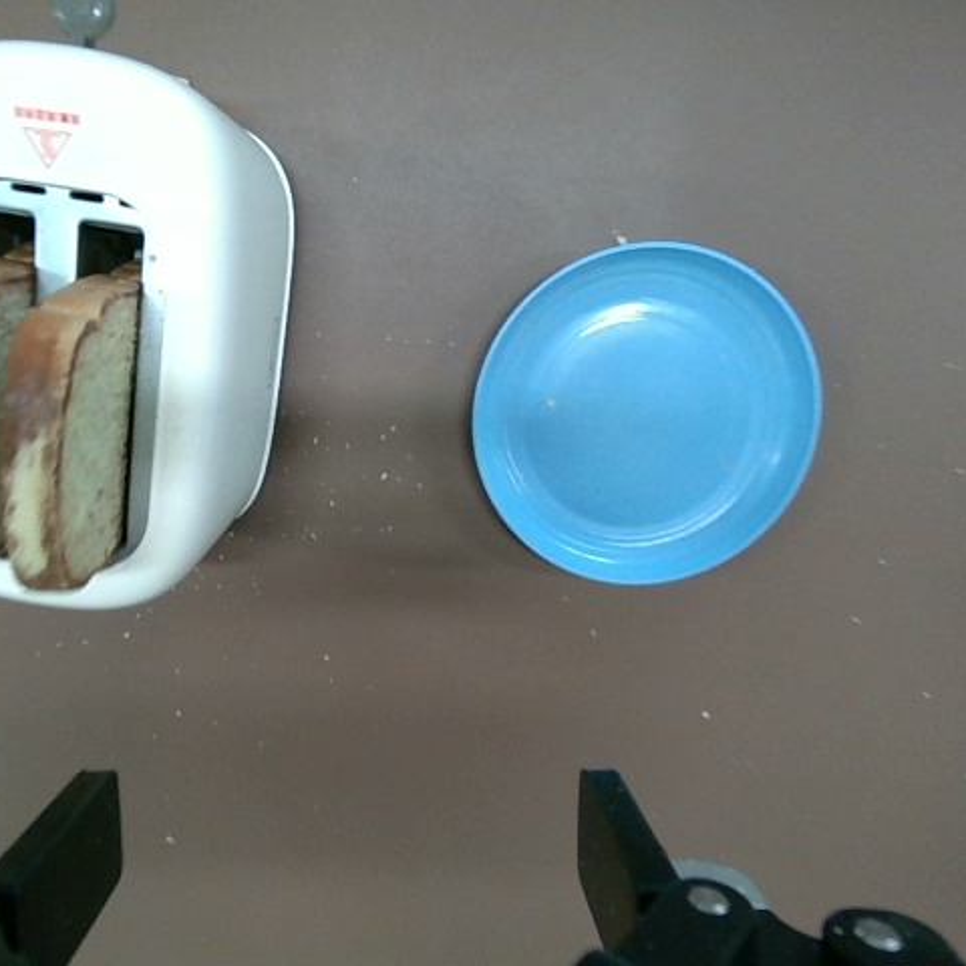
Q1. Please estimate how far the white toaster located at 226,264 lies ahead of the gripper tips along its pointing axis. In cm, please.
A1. 15.4

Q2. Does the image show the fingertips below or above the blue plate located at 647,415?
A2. below

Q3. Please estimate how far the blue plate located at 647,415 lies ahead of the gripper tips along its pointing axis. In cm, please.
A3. 30.7

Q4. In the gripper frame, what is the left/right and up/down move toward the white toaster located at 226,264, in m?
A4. 0.059 to the left, 0.138 up

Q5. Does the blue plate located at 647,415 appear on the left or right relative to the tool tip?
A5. right

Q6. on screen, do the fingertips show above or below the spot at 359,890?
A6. above

